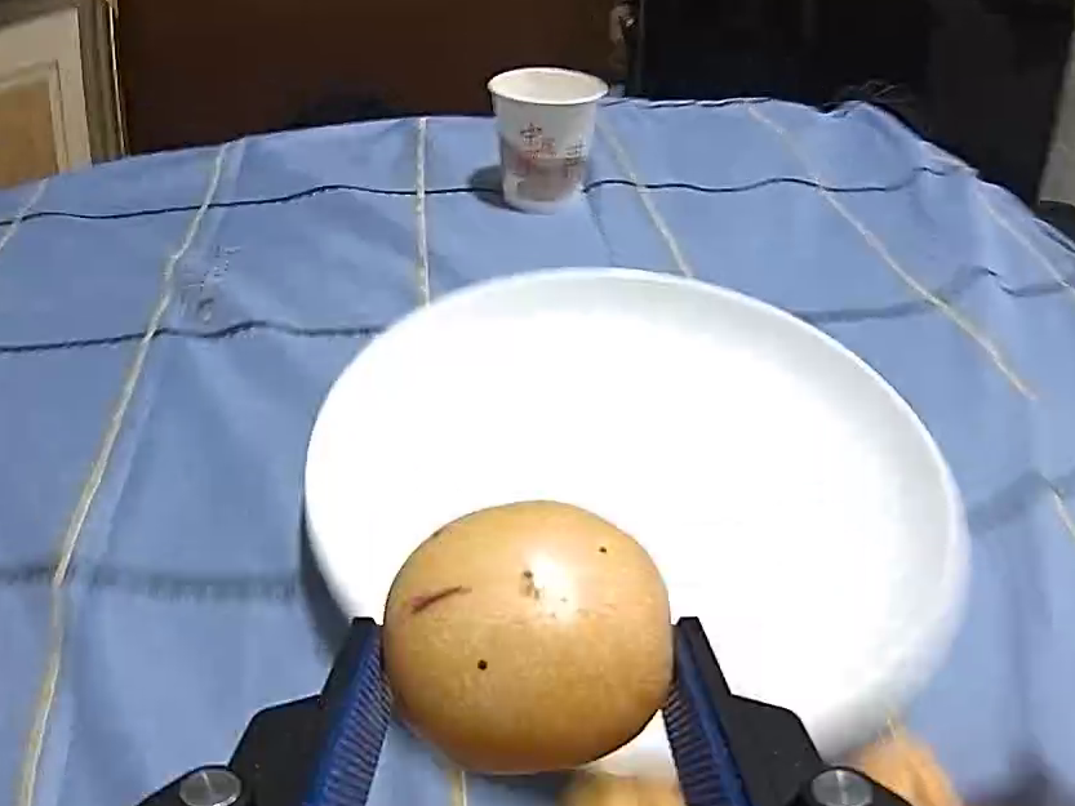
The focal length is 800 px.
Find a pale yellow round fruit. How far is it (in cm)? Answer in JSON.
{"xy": [527, 633], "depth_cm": 10.3}
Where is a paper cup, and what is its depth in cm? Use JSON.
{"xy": [545, 138], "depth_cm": 47.0}
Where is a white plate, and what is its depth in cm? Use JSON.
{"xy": [663, 396], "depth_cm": 36.6}
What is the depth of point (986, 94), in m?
1.306
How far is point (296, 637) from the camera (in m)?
0.274
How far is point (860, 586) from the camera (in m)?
0.289
